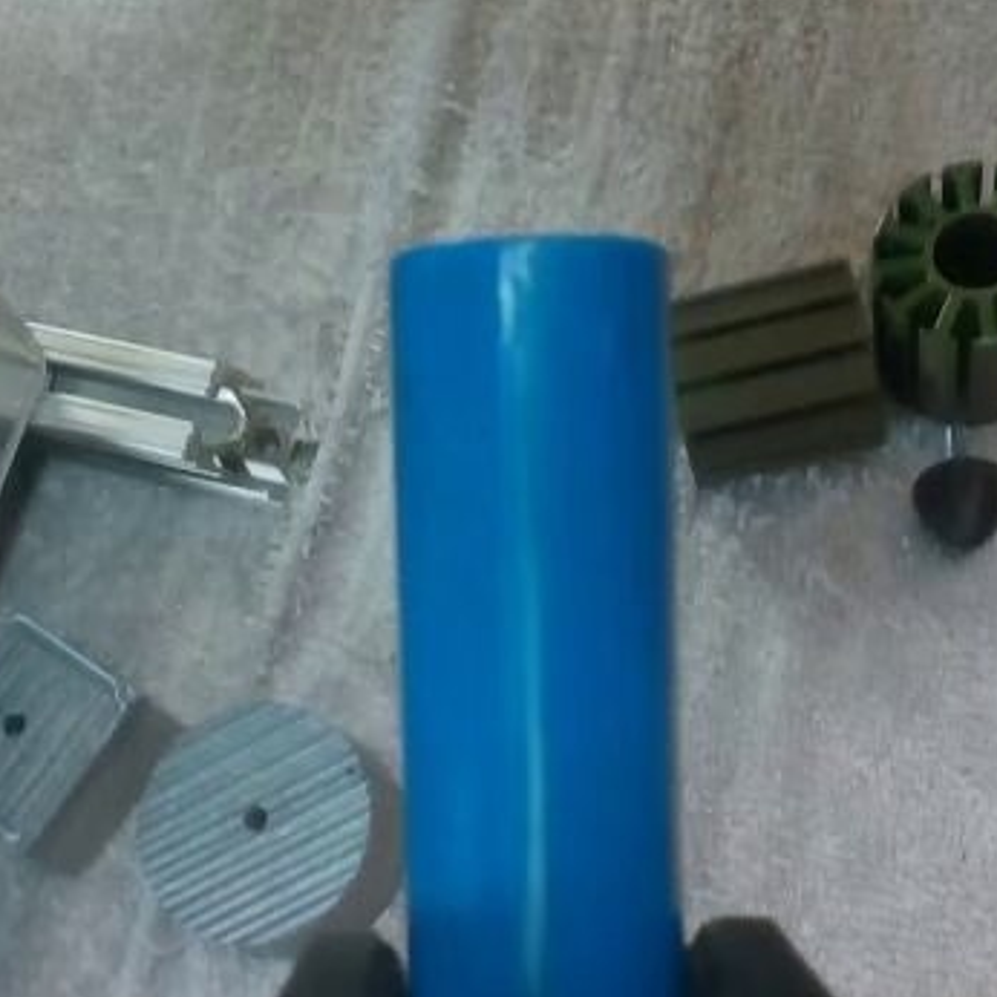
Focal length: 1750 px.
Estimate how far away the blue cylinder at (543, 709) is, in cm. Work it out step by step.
Real span ~ 1.5 cm
Edges: (401, 712), (672, 707)
Span in the image = sqrt((672 - 401)**2 + (712 - 707)**2) = 271 px
Distance = focal length * real span / span in the image = 1750 * 1.5 / 271 = 9.7 cm
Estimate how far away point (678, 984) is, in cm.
9.4
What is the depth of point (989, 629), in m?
0.356
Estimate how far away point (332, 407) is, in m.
0.406
